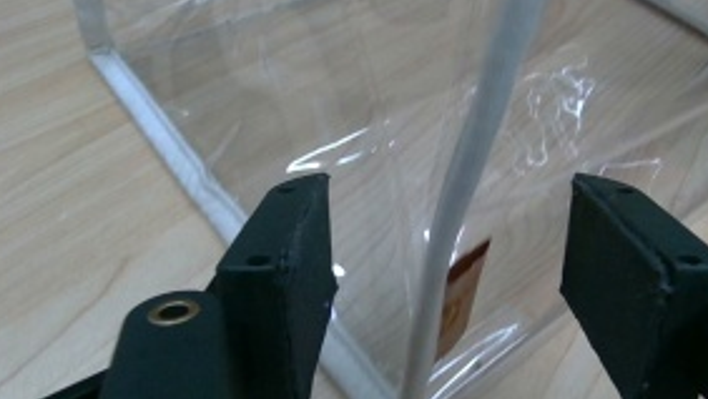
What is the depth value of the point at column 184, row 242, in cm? about 18.0 centimeters
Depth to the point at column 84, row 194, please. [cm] about 19.2 centimeters
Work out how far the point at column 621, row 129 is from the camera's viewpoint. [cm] about 22.1 centimeters
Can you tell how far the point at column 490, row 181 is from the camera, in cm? about 19.9 centimeters
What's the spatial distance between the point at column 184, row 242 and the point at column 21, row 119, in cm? about 8.6 centimeters
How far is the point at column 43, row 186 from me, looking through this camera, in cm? about 19.4 centimeters
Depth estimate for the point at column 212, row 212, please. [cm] about 18.7 centimeters
